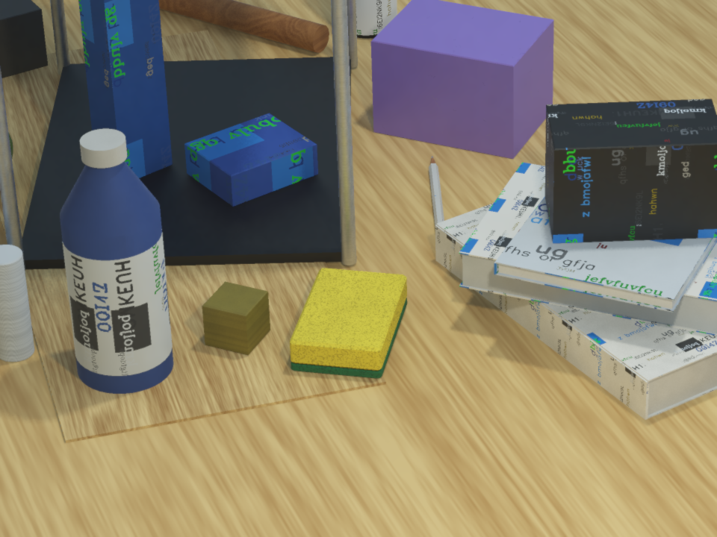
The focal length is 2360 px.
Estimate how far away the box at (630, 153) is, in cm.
164.7
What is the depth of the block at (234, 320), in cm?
164.5
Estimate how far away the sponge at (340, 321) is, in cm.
166.9
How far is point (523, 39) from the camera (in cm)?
187.1
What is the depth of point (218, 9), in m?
2.08
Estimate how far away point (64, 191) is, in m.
1.84
